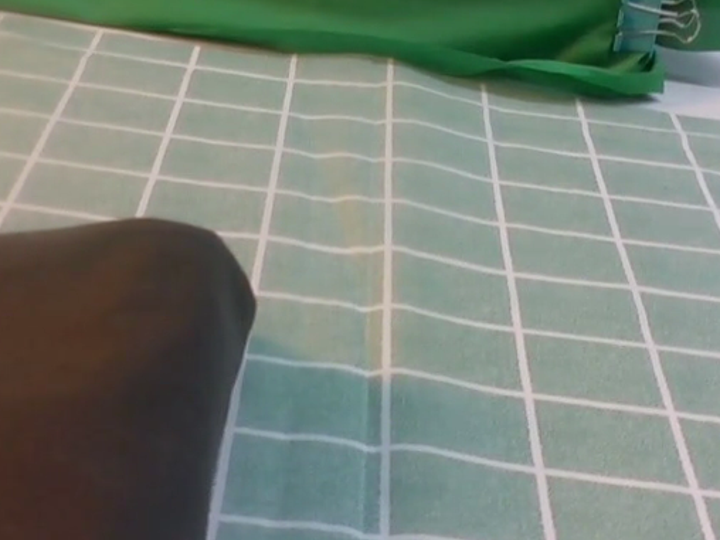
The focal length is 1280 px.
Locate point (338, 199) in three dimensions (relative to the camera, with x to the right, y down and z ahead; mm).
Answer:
(-9, -29, 531)

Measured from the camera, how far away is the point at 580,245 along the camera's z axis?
0.53 m

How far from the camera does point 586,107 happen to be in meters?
0.66

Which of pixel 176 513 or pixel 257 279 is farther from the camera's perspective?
pixel 257 279

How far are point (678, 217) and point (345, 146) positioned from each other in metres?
0.15

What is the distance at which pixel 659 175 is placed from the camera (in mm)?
600

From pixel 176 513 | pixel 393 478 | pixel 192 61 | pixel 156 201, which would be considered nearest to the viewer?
pixel 176 513

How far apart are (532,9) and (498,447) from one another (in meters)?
0.33

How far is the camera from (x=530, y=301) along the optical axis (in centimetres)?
47.8

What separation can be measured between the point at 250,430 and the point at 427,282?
117 millimetres

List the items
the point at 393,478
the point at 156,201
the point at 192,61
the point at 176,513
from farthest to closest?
1. the point at 192,61
2. the point at 156,201
3. the point at 393,478
4. the point at 176,513

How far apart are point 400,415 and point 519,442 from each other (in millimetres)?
38

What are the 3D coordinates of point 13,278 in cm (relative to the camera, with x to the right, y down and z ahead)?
(-9.8, 0.3, 36.7)

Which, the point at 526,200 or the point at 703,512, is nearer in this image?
the point at 703,512

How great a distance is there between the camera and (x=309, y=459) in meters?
0.38

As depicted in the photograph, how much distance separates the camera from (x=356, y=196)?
1.756 ft

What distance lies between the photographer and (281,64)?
0.65 metres

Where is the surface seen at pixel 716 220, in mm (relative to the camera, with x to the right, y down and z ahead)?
(156, -22, 564)

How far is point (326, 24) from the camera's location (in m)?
0.66

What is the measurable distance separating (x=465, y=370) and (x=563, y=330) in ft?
0.16

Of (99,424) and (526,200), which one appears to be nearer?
(99,424)

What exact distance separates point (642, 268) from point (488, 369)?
0.366 ft

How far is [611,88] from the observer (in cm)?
66.7
